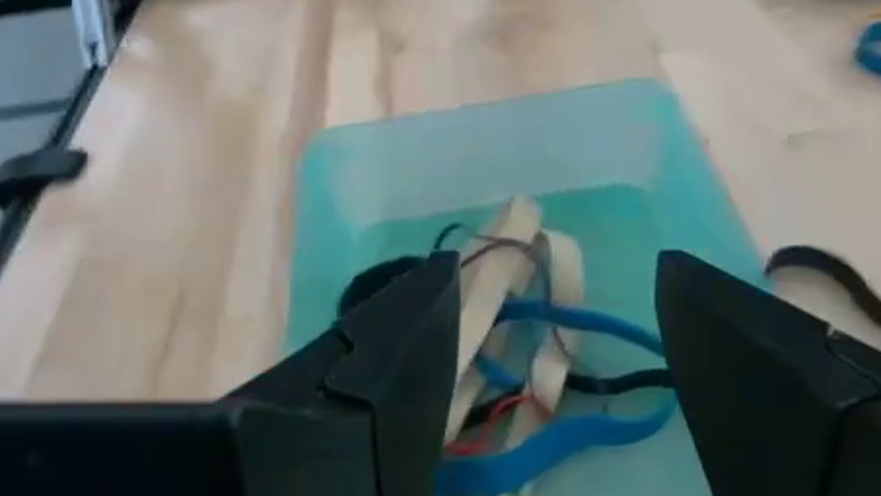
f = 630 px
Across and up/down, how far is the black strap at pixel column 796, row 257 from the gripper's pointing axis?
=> To line the gripper up with the black strap at pixel column 796, row 257 in its own frame, it should move 13.8 cm right and 9.6 cm down.
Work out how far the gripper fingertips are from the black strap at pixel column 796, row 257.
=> From the fingertips, the distance to the black strap at pixel column 796, row 257 comes to 24.7 cm.
